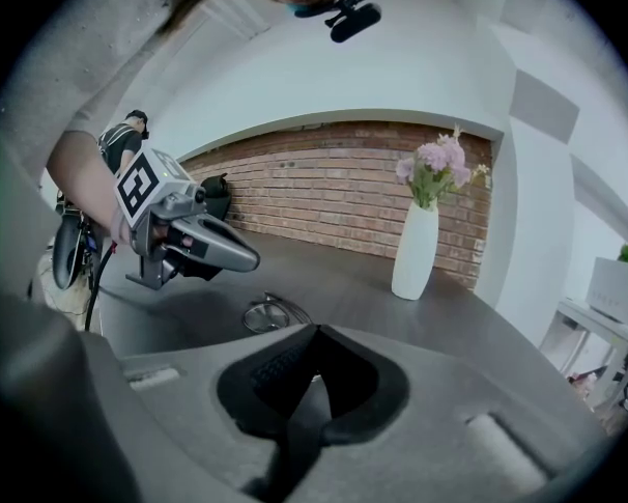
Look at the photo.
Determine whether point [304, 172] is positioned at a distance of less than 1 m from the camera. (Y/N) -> Y
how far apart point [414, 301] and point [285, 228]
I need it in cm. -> 79.6 cm
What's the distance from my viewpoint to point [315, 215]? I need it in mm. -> 844 mm
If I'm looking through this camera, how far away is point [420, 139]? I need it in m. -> 0.568 m
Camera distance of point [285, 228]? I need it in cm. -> 93.5 cm
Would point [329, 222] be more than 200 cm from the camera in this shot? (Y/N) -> N
